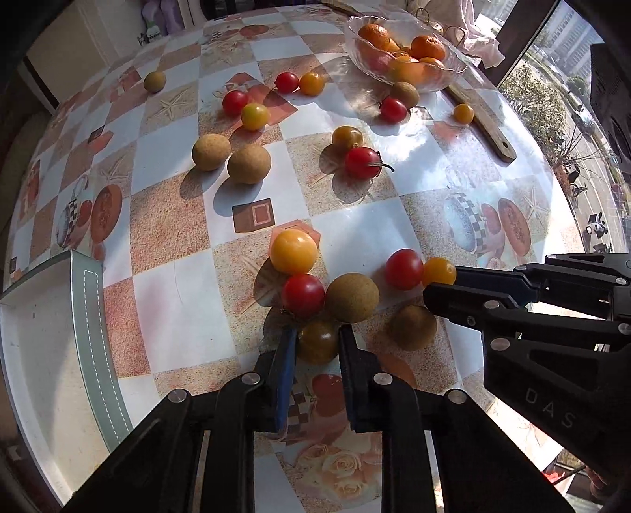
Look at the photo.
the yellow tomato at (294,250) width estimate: 2.3 centimeters
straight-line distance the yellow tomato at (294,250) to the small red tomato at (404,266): 5.9 centimeters
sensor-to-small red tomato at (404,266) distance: 12.6 centimeters
